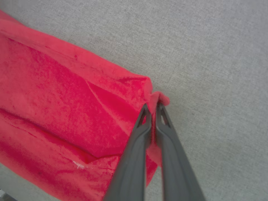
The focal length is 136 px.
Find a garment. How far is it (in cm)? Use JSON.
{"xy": [56, 106], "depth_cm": 16.7}
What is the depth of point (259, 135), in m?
0.169
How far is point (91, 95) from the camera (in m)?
0.167
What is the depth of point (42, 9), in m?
0.181
